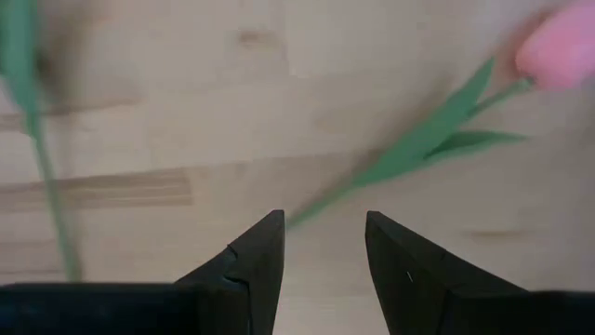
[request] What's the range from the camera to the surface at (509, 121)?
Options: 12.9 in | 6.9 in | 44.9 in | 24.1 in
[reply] 6.9 in
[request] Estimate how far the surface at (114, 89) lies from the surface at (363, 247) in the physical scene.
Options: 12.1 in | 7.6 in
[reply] 7.6 in
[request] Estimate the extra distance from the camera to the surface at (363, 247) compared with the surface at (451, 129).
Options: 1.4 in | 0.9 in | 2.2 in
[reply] 1.4 in
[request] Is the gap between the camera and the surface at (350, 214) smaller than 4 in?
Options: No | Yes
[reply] No
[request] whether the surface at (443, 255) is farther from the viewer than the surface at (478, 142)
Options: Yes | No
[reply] No
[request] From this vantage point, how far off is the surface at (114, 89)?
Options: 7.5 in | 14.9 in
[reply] 7.5 in
